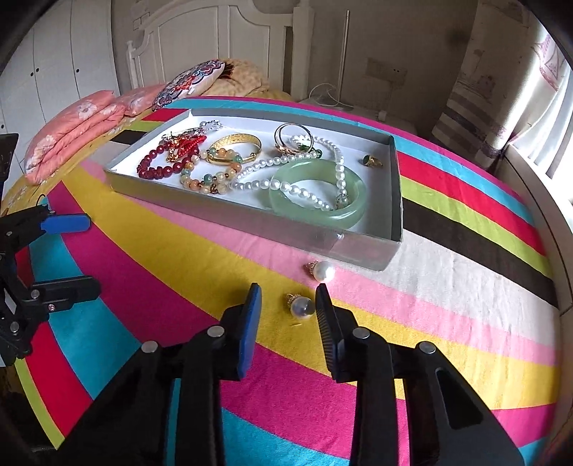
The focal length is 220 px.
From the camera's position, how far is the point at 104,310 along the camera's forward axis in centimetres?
11.2

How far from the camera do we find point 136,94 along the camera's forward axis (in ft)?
3.22

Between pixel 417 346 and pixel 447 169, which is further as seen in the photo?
pixel 447 169

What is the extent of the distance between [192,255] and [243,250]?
3.8 cm

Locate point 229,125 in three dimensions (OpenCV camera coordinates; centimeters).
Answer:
(-8.2, -15.6, 27.4)

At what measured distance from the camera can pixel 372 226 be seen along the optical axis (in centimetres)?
16.3

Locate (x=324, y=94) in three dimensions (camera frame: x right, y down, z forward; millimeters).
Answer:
(163, -626, 816)

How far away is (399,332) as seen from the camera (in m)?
0.12

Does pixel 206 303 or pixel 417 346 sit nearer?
pixel 417 346

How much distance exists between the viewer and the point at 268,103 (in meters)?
0.36

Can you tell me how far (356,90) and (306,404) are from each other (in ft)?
3.53

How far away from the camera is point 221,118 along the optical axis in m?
0.27

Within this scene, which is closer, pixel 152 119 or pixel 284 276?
pixel 284 276

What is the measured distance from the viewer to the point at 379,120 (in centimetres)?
71.2

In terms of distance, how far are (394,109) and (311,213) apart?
96.6 centimetres

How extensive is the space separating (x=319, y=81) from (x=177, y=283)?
1.06 m

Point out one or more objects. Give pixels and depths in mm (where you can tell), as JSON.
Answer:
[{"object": "dark red bead bracelet", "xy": [161, 167]}, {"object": "white headboard", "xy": [222, 39]}, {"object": "pearl necklace", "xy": [287, 185]}, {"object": "patterned cushion", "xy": [190, 84], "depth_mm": 640}, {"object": "jade bangle", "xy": [319, 194]}, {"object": "striped bedspread", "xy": [186, 265], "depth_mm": 141}]

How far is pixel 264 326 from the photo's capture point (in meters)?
0.12
